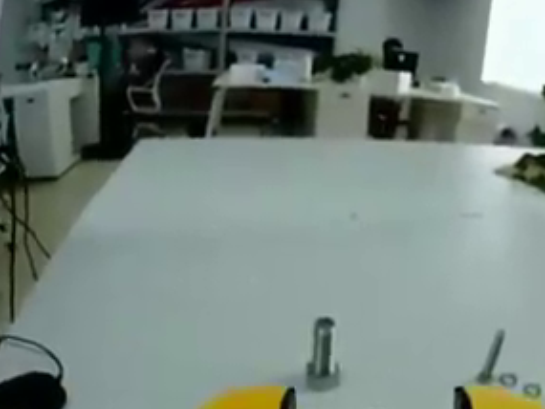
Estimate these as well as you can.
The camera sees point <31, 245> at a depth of 85 in.
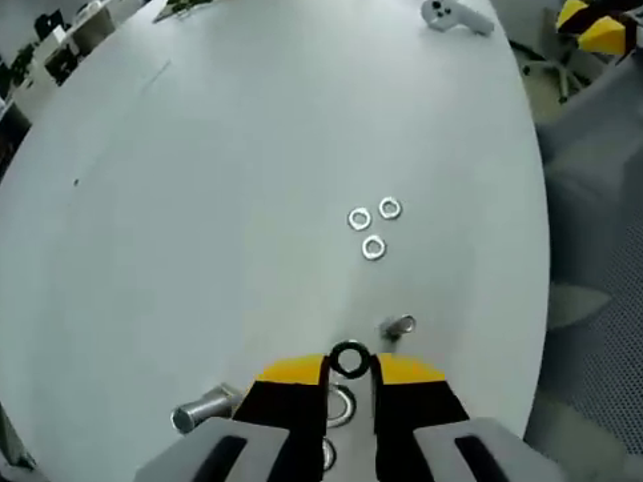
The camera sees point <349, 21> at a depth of 14 in.
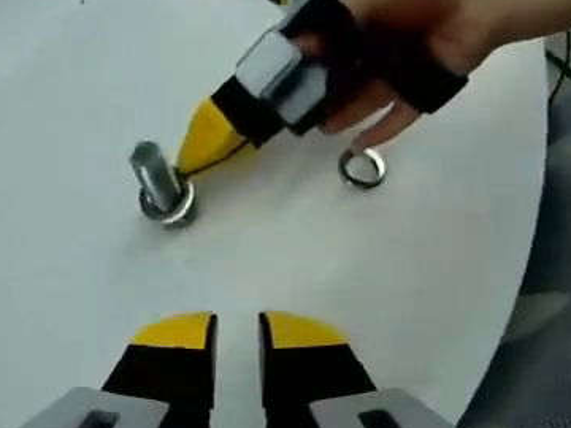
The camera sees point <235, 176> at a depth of 9 in.
